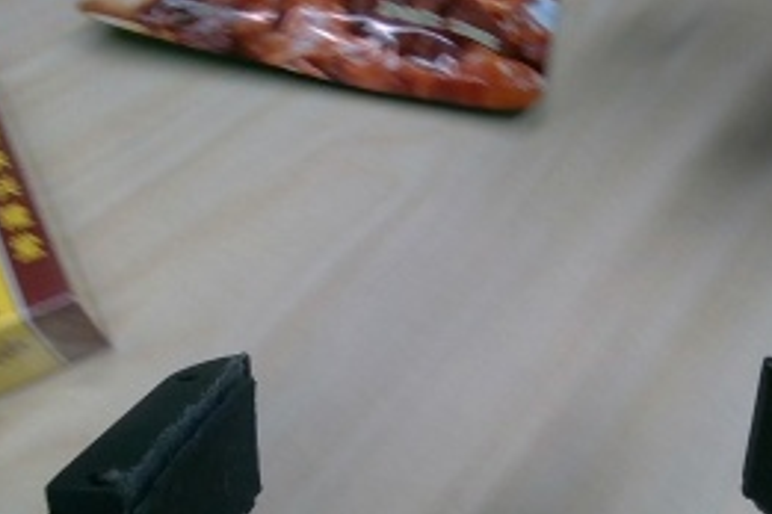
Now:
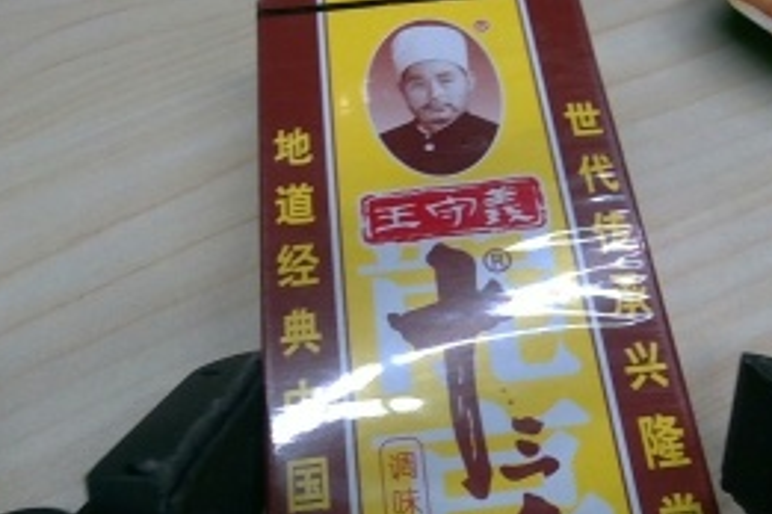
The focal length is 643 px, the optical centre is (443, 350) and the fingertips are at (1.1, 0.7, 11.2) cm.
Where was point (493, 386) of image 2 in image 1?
out of view
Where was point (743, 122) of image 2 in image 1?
[126, 81]
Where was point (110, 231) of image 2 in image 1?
out of view
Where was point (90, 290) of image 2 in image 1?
out of view
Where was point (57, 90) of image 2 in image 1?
out of view
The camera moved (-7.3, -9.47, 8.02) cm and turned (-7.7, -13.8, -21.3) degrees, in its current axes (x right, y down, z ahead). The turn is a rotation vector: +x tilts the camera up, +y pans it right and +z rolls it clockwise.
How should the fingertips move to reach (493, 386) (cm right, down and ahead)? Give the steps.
In image 1: out of view, so can't triangulate
Depth ~ 8.8 cm
Right of the camera = (x - centre x) * depth / focal length = (493 - 443) * 8.8 / 643 = 0.7 cm
Down from the camera = (y - centre y) * depth / focal length = (386 - 350) * 8.8 / 643 = 0.5 cm
Offset = (right, down, depth) - fingertips = (0.7, 0.5, 8.8) - (1.1, 0.7, 11.2) = (-0.4, -0.2, -2.4) cm
Is that point where the fingertips would close? yes
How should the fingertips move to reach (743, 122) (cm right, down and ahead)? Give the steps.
In image 1: (126, 81)
Lens distortion: small
Corrected for the turn = (126, 81) rotated by (7.7, 13.8, 21.3) degrees = (414, -75)
Disparity in x = 414 - 743 = -329 px
Pixels from centre = 414 - 443 = -29 px
Depth = (focal length * move right - pixels from centre * move ahead) / disparity = (643 * (-7.3) - (-29) * 8.02) / (-329) = (-4693.9 - (-232.58)) / (-329) = -4461.32 / (-329) = 13.6 cm
Right of the camera = (x - centre x) * depth / focal length = (743 - 443) * 13.6 / 643 = 6.3 cm
Down from the camera = (y - centre y) * depth / focal length = (122 - 350) * 13.6 / 643 = -4.8 cm
Offset = (right, down, depth) - fingertips = (6.3, -4.8, 13.6) - (1.1, 0.7, 11.2) = (5.2, -5.5, 2.4) cm
Is that point where the fingertips would close? no
